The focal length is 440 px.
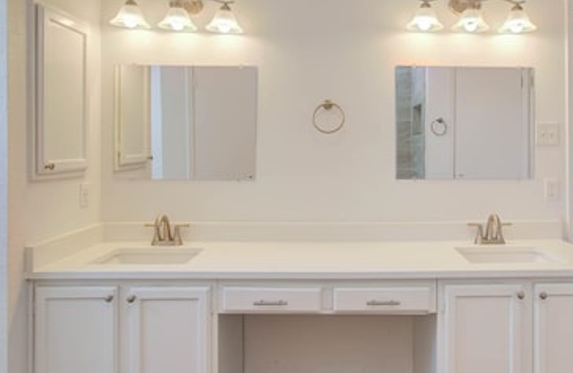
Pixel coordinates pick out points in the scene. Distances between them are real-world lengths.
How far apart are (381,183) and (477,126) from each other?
610 mm

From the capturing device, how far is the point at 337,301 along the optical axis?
1907 mm

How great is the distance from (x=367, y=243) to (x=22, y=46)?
177 centimetres

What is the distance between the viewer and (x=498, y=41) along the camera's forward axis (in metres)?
2.23

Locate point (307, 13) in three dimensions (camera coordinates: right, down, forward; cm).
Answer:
(12, -94, 232)

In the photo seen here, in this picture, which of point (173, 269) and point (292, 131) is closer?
point (173, 269)

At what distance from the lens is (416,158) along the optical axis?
7.63 feet

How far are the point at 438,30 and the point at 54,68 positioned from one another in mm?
1867

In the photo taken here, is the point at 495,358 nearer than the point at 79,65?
Yes

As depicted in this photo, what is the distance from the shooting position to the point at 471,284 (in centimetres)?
182

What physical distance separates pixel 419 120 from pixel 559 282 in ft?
3.35

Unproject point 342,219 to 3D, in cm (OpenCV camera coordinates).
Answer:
(31, 17, 239)

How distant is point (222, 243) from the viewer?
7.97 feet

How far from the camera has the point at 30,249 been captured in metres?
1.95

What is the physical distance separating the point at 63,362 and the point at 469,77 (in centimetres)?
231

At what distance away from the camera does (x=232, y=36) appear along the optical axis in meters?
2.38

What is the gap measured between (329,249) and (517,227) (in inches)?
40.1

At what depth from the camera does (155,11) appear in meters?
2.41

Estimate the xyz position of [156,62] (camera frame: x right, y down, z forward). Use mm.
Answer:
(-685, -676, 2433)

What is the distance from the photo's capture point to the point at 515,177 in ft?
7.48
